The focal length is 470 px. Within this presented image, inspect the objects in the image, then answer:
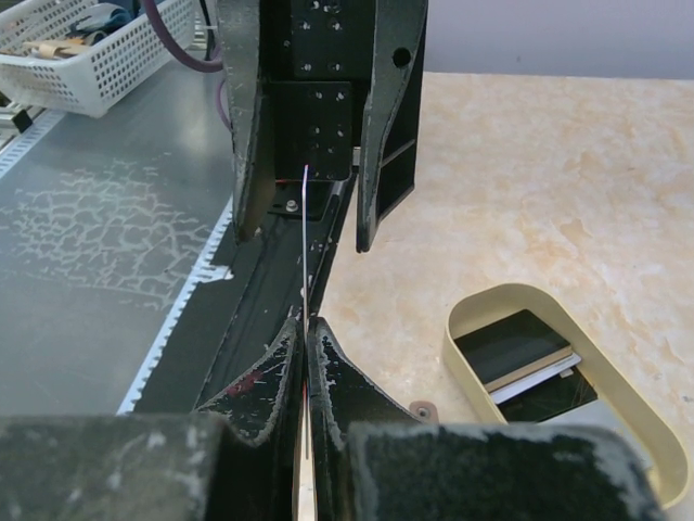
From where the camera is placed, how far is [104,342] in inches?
16.98

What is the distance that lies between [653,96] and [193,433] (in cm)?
80.5

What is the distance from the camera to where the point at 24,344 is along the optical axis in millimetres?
432

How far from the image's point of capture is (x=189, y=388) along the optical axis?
0.40m

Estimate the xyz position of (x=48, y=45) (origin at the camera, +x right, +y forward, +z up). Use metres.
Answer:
(-0.447, 0.671, 0.322)

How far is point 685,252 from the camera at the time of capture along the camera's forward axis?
1.576ft

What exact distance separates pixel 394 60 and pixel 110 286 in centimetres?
40.5

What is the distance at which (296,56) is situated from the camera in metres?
0.21

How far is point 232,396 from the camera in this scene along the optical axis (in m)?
0.09

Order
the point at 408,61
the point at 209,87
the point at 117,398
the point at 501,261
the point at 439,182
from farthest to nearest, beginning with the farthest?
the point at 209,87 → the point at 439,182 → the point at 501,261 → the point at 117,398 → the point at 408,61

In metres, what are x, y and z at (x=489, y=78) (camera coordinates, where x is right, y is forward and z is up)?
(0.214, 0.720, 0.274)

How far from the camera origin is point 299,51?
0.21 m

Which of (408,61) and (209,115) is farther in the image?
(209,115)

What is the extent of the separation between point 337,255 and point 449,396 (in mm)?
186

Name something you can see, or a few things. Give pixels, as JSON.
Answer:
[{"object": "white basket", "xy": [77, 54]}]

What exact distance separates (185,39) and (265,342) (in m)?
0.65

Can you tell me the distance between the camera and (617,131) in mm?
618

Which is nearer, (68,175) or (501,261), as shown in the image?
(501,261)
